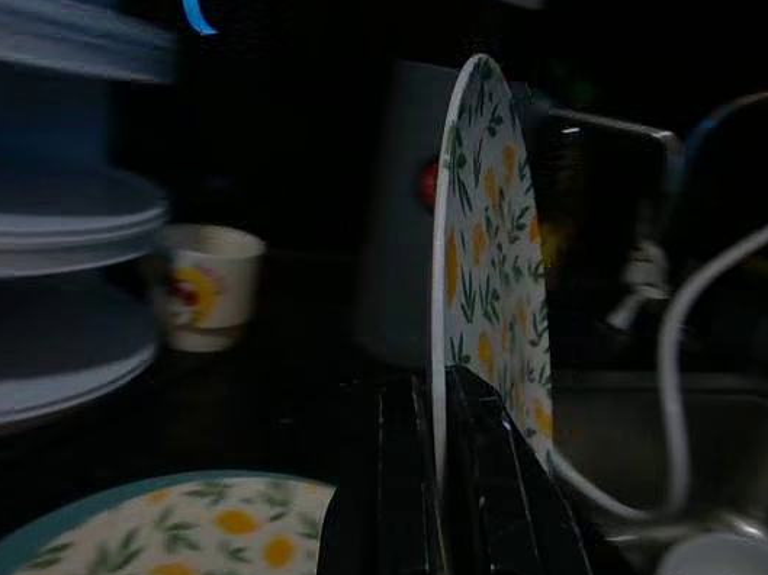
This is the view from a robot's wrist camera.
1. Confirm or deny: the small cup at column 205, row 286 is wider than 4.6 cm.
Yep.
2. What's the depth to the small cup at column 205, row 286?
About 42.5 cm.
